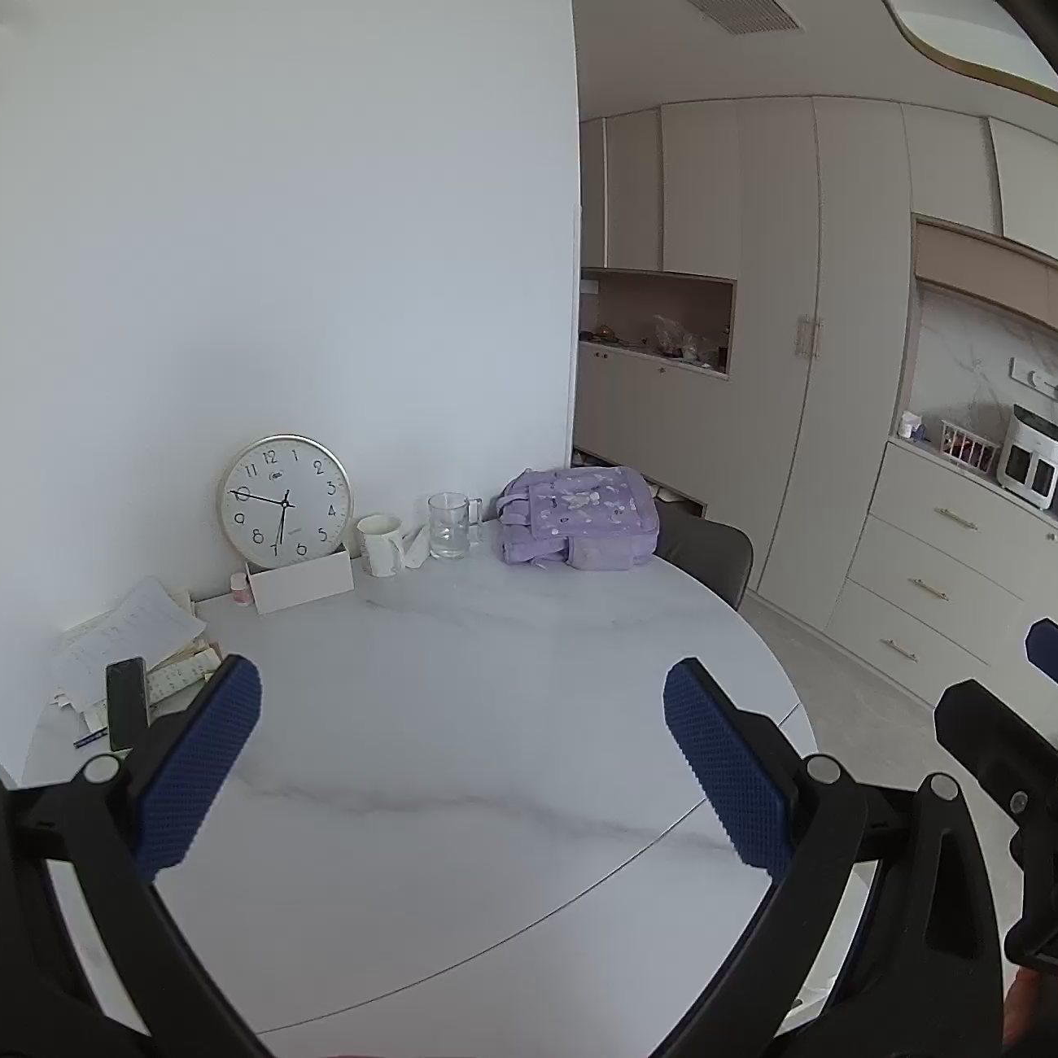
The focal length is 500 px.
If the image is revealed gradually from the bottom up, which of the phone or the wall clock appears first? the phone
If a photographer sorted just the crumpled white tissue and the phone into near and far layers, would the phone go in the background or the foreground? the foreground
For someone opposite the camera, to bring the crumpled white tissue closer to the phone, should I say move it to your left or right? right
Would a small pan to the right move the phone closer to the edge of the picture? yes
